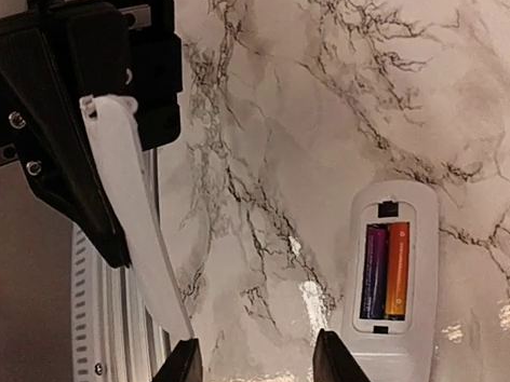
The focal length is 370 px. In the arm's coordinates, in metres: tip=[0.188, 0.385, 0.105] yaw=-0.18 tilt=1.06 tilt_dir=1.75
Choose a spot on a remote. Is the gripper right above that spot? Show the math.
Remote: pixel (393, 362)
Spot straight below the gripper: (359, 344)
Gap right in the picture ≈ 0.021 m
Gap up in the picture ≈ -0.010 m
Picture right, in the arm's axes = (cos(yaw), sin(yaw)) = (cos(-0.18), sin(-0.18)) = (0.984, -0.179)
Picture up, in the arm's axes = (-sin(yaw), cos(yaw)) = (0.179, 0.984)
Move = gap right × picture right + gap up × picture up = 0.021 × (0.984, -0.179) + (-0.010) × (0.179, 0.984) = (0.019, -0.014) m
Goal = tip + move = (0.188, 0.385) + (0.019, -0.014) = (0.207, 0.371) m
Length of the move = √(0.019² + (-0.014)²) = 0.024 m
Lined up (within 0.02 m)? 0.024 ≥ 0.02, so no
